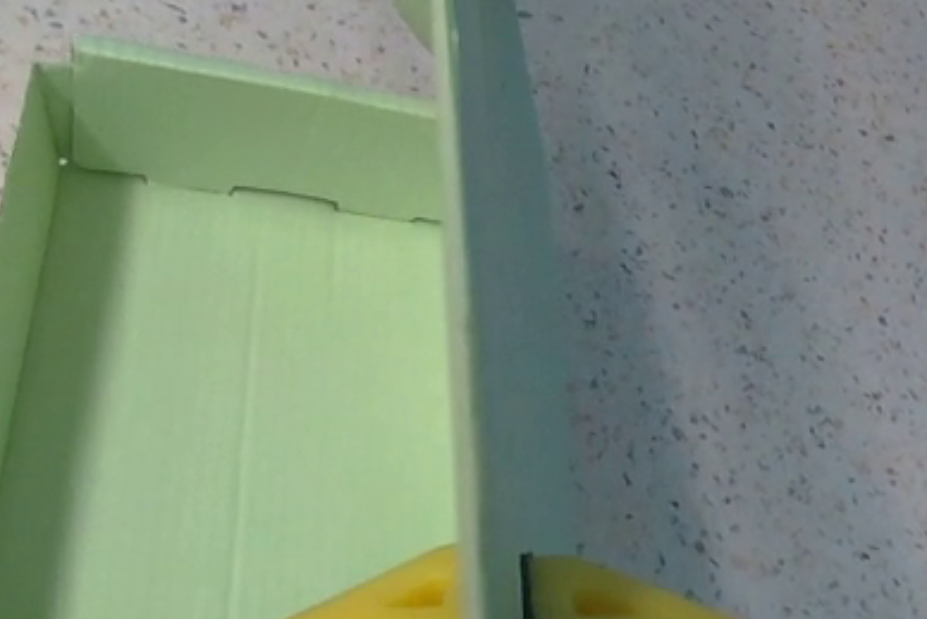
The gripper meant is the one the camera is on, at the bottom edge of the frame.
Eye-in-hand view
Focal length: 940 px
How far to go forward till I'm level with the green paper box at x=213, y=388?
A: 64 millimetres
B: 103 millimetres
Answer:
B: 103 millimetres
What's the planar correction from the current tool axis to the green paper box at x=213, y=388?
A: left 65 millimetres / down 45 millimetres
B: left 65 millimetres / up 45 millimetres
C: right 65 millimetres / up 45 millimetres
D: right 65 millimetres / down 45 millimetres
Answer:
A: left 65 millimetres / down 45 millimetres
